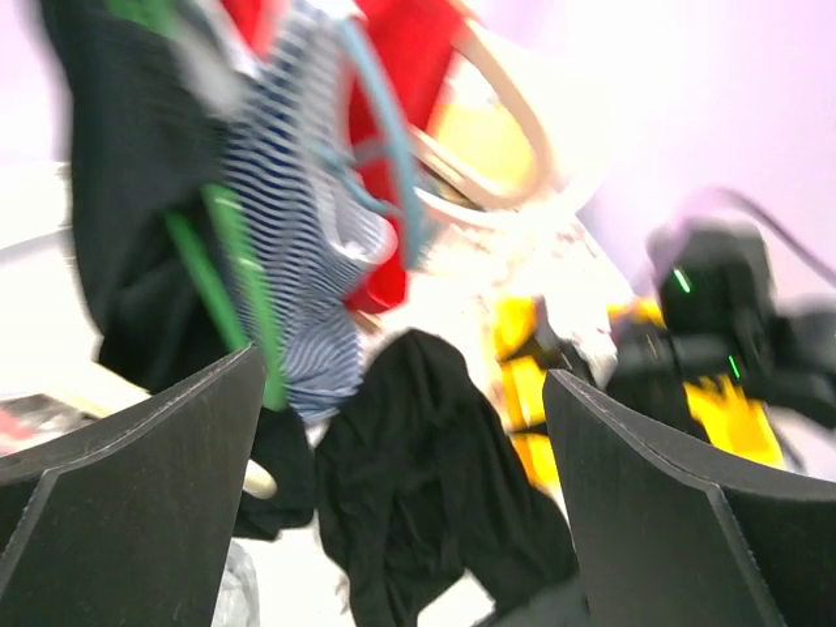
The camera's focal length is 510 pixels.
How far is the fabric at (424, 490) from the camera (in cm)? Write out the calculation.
Actual size ≈ 23.9 cm
Endpoints: (324, 547), (509, 444)
Apparent size = √((509 - 324)² + (547 - 444)²) = 212 px
Distance = focal length × actual size / apparent size = 510 × 23.9 / 212 = 57.5 cm
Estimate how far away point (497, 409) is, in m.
0.669
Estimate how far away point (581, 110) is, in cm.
79.0
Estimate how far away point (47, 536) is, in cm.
6.6
